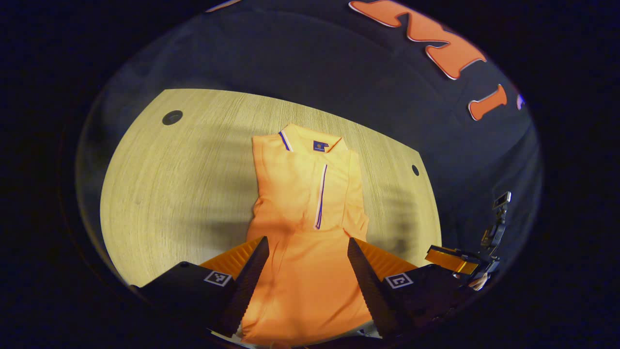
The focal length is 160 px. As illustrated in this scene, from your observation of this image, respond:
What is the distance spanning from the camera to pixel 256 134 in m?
0.310

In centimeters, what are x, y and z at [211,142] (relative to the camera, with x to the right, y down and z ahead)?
(-19.7, -8.4, 26.0)

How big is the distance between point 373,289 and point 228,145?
0.327 meters

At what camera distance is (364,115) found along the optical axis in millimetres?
428

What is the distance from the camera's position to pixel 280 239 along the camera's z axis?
23.3cm

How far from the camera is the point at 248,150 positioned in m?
0.286

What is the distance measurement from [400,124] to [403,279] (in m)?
0.547

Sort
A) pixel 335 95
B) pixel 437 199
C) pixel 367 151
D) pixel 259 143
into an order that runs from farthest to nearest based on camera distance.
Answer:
pixel 437 199 > pixel 367 151 > pixel 335 95 > pixel 259 143

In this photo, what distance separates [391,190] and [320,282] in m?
0.334

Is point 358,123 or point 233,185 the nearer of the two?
point 233,185

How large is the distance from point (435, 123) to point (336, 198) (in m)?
0.464

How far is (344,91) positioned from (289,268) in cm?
45.9

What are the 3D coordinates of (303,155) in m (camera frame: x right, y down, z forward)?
(-0.012, -0.056, 0.325)

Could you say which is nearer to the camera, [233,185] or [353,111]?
[233,185]

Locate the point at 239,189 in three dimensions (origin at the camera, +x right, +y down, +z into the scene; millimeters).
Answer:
(-121, 21, 249)

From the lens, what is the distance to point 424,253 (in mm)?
352

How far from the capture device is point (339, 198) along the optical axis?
31.4 cm

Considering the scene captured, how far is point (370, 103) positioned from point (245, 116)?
33.6cm

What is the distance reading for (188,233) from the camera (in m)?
0.179

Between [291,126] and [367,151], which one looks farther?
[367,151]

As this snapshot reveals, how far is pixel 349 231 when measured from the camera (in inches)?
11.35

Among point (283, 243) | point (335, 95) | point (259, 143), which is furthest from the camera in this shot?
point (335, 95)

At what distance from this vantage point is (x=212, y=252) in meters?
0.184
